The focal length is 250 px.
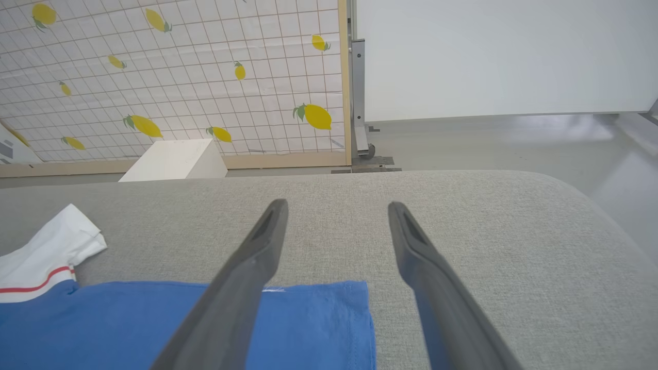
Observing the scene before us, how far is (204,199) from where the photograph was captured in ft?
1.131

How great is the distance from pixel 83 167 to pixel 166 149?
0.485 m

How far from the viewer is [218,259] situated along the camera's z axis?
26.4 cm

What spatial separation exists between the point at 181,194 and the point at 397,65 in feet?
2.632

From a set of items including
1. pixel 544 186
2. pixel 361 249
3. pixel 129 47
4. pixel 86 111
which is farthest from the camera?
pixel 86 111

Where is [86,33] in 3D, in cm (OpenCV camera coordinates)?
(-66.2, -41.6, 66.1)

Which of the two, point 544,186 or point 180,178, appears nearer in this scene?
point 544,186

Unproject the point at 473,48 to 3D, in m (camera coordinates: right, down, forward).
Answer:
(0.475, -0.449, 0.822)

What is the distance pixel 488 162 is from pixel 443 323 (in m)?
1.005

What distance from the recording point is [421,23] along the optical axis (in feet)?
2.572

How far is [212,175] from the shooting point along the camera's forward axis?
87.8 cm

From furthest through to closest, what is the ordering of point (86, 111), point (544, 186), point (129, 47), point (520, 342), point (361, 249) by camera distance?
point (86, 111)
point (129, 47)
point (544, 186)
point (361, 249)
point (520, 342)

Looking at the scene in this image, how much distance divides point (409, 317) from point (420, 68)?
87.7 centimetres

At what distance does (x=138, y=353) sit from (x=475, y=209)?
1.165ft

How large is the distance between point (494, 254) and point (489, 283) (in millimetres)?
35

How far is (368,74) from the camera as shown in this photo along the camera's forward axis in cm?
89.8

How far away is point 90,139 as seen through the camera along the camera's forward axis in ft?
2.998

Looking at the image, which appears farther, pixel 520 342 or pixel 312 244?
pixel 312 244

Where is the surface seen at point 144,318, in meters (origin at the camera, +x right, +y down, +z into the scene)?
(-0.162, 0.118, 0.219)

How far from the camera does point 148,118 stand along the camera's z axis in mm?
841

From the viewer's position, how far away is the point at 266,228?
9.0 centimetres

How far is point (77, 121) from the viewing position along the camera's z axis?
2.829 feet

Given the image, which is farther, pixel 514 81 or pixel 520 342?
pixel 514 81
